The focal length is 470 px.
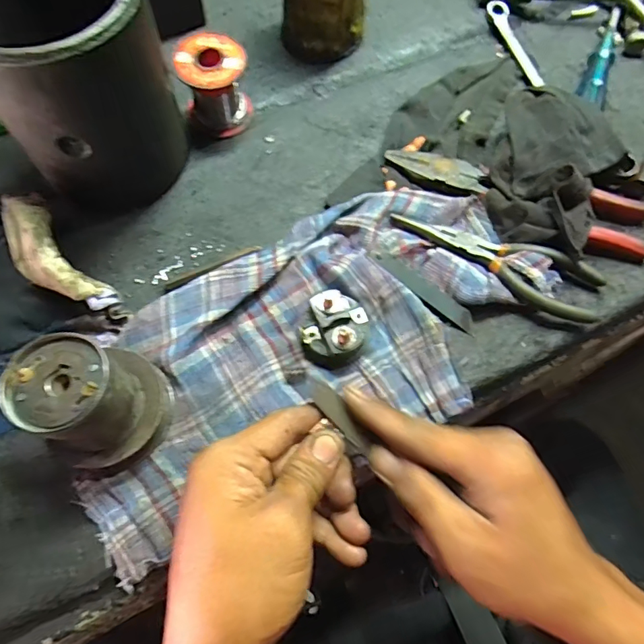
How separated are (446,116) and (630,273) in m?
0.191

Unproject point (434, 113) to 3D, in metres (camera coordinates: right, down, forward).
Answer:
(0.094, -0.174, 0.390)

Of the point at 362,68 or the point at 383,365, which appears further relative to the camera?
the point at 362,68

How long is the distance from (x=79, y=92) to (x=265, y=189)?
0.144 meters

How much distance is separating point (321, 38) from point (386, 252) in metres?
0.215

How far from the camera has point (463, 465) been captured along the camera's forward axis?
231 millimetres

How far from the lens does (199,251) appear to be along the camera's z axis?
1.153ft

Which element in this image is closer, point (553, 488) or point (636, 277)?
point (553, 488)

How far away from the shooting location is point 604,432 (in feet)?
3.657

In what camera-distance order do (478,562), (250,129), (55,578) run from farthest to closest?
(250,129) → (55,578) → (478,562)

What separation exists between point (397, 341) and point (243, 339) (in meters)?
0.103

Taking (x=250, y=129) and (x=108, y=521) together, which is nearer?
(x=108, y=521)

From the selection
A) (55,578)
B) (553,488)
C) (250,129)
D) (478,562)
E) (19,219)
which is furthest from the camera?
(250,129)

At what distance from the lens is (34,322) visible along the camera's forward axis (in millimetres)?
311

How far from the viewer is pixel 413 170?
0.361 metres

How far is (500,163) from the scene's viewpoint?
354 millimetres

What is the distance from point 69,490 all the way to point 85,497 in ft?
0.038

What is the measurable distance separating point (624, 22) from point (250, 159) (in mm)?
381

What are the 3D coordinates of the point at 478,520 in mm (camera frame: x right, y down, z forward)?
(74, 94, 222)

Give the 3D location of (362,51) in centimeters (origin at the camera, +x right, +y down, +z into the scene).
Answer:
(3.8, -24.9, 43.1)

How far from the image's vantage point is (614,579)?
0.232 meters

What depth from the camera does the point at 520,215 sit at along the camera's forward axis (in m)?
0.344

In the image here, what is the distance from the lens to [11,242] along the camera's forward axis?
0.299 meters
